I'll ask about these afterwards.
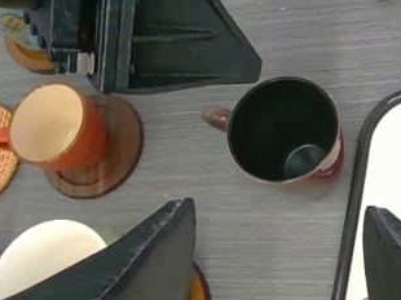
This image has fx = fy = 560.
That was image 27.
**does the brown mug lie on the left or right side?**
Left.

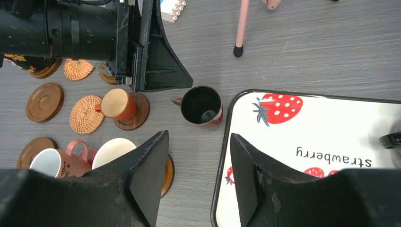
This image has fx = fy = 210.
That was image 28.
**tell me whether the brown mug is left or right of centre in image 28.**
Left.

